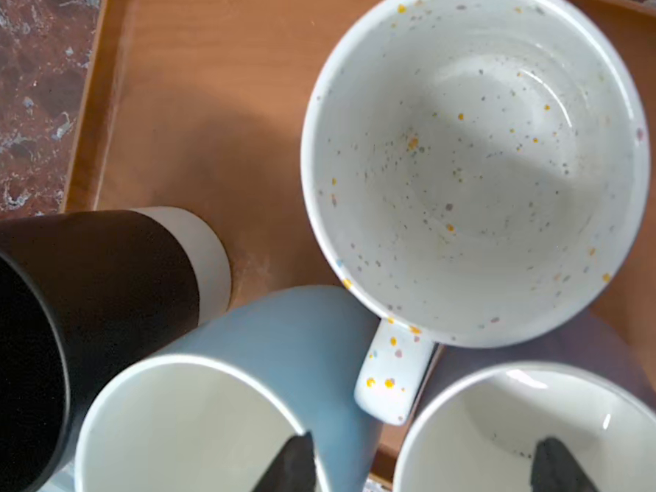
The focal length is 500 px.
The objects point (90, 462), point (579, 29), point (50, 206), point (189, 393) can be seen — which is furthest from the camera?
point (50, 206)

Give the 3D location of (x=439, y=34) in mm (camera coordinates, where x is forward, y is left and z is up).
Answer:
(147, -35, 62)

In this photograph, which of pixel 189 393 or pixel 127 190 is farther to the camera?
pixel 127 190

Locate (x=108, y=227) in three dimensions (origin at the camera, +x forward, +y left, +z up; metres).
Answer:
(0.216, 0.084, 0.009)

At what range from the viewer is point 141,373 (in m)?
0.16

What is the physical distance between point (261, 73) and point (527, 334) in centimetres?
17.3

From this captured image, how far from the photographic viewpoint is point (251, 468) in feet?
0.70

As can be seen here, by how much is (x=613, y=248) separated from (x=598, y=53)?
0.04 metres

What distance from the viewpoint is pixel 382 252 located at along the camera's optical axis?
15.7cm

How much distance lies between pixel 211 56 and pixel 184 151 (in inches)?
1.84

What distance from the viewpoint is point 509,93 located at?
190mm

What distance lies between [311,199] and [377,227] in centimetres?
3.3

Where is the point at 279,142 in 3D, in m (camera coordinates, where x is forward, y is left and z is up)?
(0.244, 0.022, 0.048)

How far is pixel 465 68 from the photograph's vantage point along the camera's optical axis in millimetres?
191

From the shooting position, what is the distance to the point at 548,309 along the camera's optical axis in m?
0.12

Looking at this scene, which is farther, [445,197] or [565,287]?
[445,197]

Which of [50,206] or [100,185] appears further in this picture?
[50,206]

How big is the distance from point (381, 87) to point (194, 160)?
0.444ft

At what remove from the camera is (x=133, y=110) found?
0.27 meters

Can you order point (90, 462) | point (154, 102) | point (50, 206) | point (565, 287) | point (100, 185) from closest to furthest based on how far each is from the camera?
point (565, 287) → point (90, 462) → point (154, 102) → point (100, 185) → point (50, 206)

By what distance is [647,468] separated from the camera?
149 millimetres

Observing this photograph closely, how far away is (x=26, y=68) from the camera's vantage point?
0.29 meters

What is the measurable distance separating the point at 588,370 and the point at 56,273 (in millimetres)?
164
